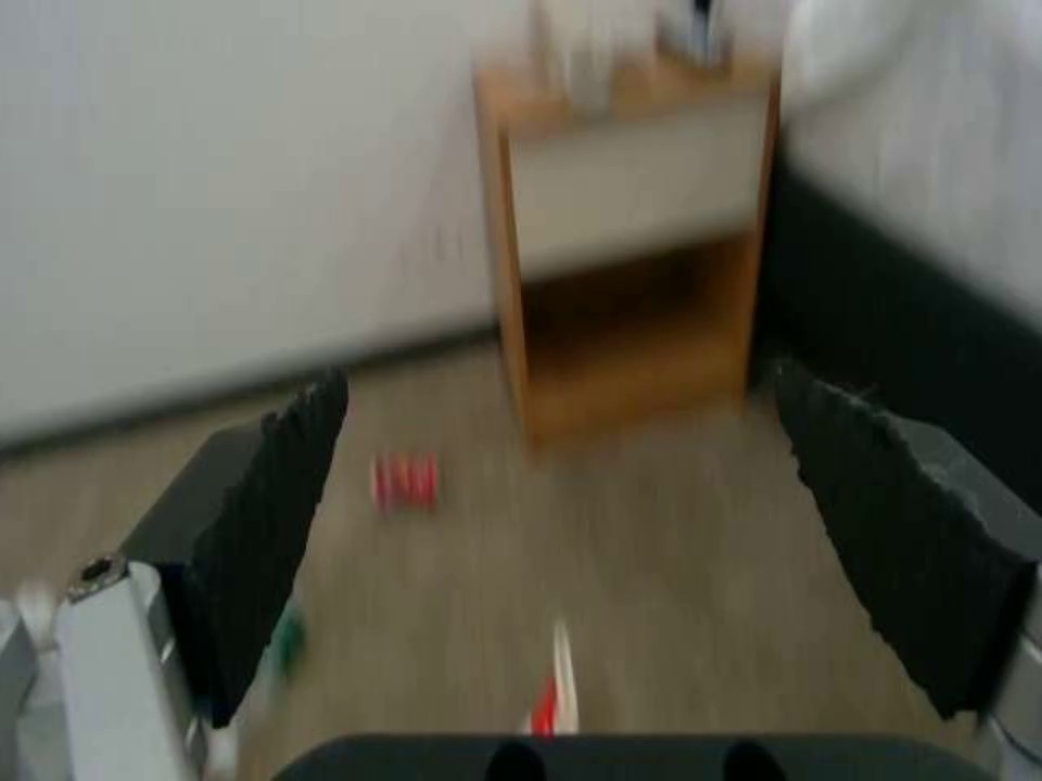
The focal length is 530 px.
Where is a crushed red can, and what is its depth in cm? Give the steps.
Location: (404, 483)
Endpoints: (370, 483), (438, 480)
Size in pixels = sqrt((438 - 370)**2 + (483 - 480)**2) = 68 px
Physical size ~ 11.6 cm
Depth = focal length * physical size / size in pixels = 530 * 11.6 / 68 = 90.4 cm
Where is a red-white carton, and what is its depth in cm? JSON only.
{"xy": [553, 695], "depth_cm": 61.4}
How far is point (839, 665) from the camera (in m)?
0.652
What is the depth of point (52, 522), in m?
0.907
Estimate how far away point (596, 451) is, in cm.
92.1
